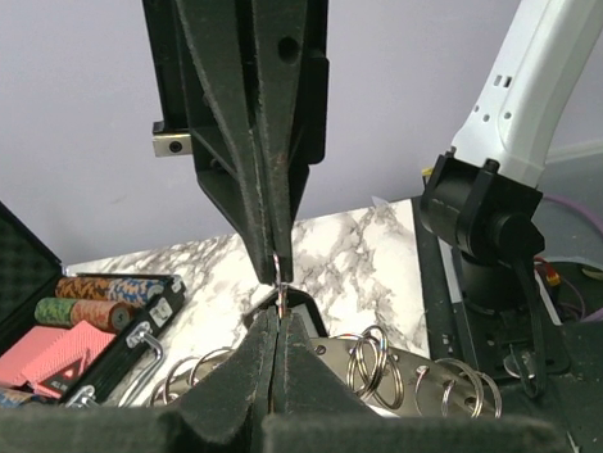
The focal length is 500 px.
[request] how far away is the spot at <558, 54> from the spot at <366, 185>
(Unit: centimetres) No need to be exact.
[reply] It comes to 41 cm.
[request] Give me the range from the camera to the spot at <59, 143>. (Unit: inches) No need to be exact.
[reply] It's about 31 in away.
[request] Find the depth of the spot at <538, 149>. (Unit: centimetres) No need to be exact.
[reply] About 39 cm from the camera.
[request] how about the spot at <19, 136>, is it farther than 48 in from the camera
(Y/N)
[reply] N
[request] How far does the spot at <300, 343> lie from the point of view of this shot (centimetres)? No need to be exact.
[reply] Its depth is about 12 cm.
